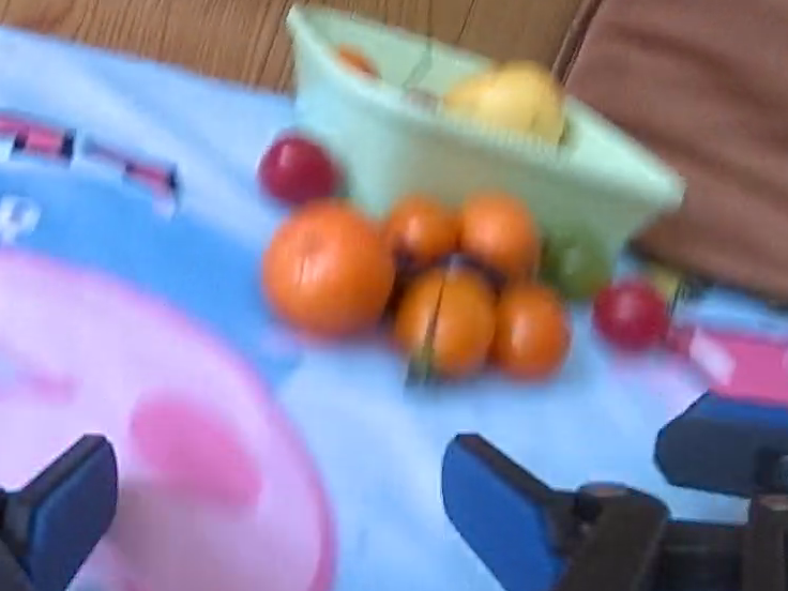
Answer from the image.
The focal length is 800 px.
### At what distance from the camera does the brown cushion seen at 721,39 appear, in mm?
473 millimeters.

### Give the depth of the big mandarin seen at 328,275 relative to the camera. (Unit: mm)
224 millimeters.

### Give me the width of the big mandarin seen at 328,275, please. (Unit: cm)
3.8 centimeters.

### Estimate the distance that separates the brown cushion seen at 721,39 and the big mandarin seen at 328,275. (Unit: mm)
407 millimeters.

